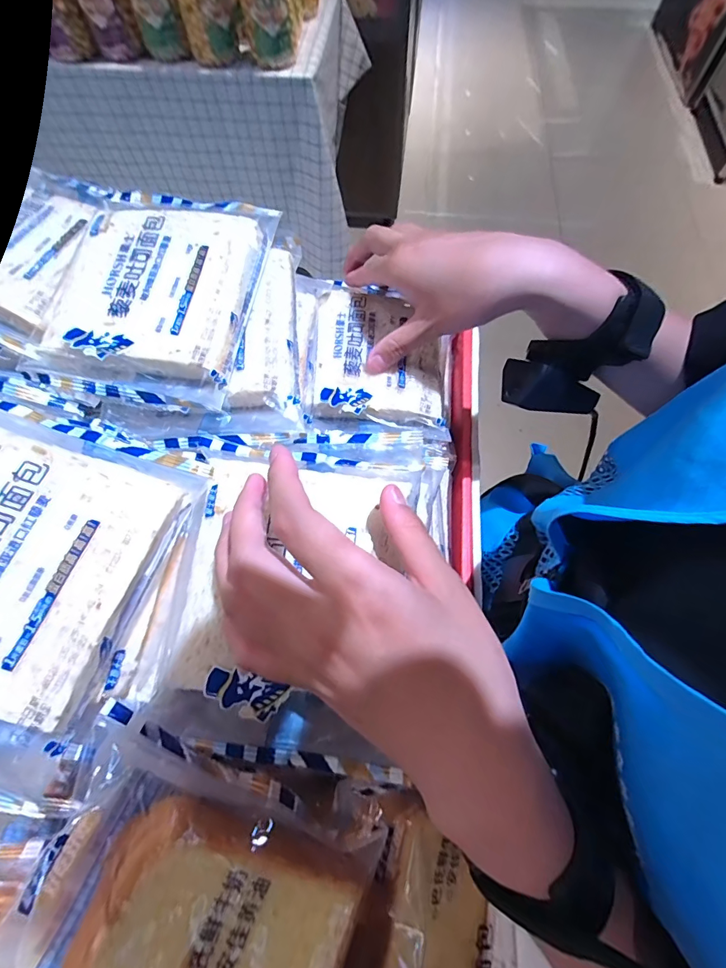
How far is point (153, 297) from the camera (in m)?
0.231
